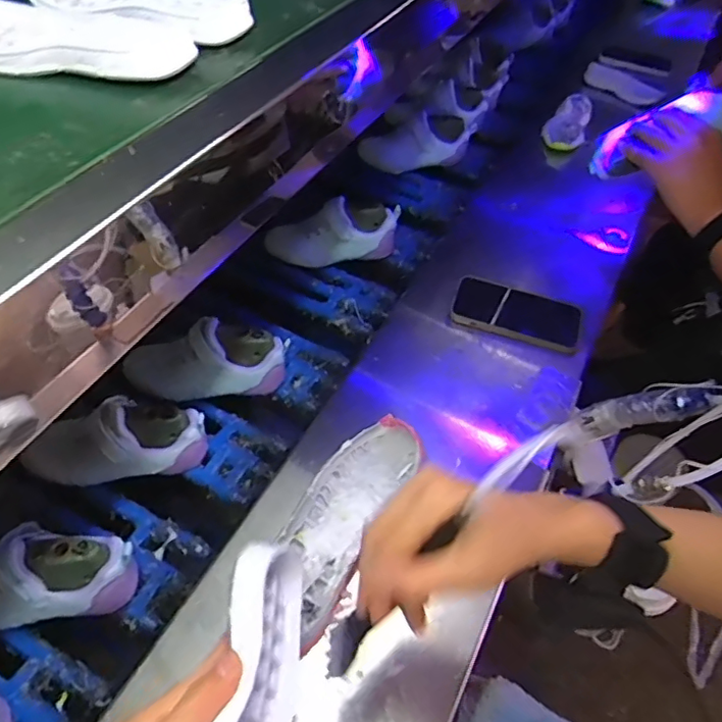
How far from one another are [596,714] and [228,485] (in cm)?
95.4

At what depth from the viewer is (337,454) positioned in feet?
1.944

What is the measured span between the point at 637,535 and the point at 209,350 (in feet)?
1.530

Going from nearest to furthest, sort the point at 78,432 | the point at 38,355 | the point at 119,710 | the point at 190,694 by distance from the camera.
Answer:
the point at 190,694
the point at 119,710
the point at 78,432
the point at 38,355

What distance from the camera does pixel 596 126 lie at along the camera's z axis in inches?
43.53

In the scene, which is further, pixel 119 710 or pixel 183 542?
pixel 183 542

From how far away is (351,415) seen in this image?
26.11 inches

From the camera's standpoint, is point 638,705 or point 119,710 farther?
point 638,705

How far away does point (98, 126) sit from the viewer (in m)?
0.375

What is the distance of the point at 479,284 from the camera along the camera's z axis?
77.2 centimetres

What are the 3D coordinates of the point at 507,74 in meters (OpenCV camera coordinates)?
(0.290, -0.567, 1.150)

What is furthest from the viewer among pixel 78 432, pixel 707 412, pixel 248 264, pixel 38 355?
pixel 248 264

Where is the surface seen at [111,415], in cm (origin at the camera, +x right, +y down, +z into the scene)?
(-24.7, 5.4, 57.4)

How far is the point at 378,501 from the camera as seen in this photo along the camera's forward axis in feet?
1.864

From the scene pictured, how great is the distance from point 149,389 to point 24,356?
0.134m

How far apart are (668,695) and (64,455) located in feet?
3.740

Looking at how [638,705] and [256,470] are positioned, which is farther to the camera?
[638,705]

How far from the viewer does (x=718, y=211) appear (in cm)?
65.3

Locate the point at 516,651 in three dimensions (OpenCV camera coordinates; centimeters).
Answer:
(31.8, 59.4, 118.7)

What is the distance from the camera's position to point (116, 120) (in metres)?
0.382

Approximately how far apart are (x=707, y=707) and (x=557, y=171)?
1027 mm

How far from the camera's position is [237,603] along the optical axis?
341 mm

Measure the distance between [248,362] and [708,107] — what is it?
60.8cm
